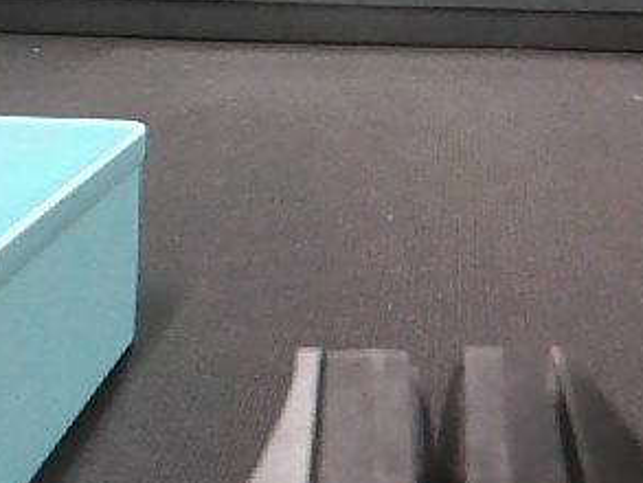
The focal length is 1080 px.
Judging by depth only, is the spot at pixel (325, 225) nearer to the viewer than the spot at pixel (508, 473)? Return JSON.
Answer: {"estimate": false}
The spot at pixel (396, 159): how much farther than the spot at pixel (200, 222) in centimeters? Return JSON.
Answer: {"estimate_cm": 10.2}
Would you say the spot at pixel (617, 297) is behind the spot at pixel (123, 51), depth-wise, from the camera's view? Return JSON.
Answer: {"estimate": false}
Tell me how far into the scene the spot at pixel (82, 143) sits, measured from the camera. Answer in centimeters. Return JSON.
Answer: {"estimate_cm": 48.1}
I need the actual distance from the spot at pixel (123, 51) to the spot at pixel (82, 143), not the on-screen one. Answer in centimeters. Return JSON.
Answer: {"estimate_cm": 60.7}
